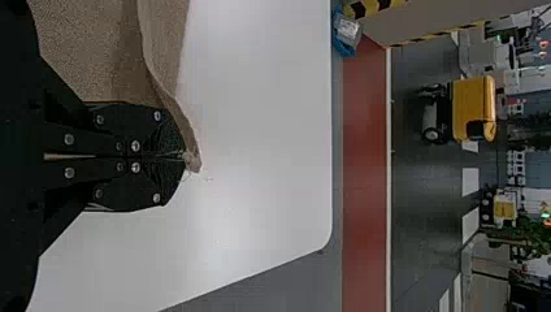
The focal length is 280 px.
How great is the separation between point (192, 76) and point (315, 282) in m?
1.83

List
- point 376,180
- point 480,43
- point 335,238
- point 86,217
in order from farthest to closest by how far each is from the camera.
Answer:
point 480,43, point 376,180, point 335,238, point 86,217

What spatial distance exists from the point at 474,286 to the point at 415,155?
4310 mm

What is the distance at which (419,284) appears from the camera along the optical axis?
138.38 inches

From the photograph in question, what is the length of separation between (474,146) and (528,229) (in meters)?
2.48

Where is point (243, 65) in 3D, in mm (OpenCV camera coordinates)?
(-49, -122, 386)

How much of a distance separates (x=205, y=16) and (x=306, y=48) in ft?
0.66

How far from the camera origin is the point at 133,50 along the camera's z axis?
0.28 meters

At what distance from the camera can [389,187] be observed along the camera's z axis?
2.84m

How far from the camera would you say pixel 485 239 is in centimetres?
674.8

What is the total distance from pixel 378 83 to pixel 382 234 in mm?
1444

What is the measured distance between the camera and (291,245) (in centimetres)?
44.8

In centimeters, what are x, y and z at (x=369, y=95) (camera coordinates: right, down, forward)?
(80.5, -53.1, 252.2)

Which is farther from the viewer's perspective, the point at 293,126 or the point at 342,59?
the point at 342,59

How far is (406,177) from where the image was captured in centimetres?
321.6

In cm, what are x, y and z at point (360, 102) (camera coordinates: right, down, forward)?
(68.6, -44.8, 239.1)

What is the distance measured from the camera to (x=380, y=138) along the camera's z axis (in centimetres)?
269.1

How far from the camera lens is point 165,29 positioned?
0.976ft

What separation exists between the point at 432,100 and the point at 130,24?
4494 millimetres

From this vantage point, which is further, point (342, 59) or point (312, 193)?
point (342, 59)

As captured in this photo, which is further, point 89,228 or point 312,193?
point 312,193

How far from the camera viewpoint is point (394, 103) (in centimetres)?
296.8

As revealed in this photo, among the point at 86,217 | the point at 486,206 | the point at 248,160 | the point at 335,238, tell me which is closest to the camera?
the point at 86,217
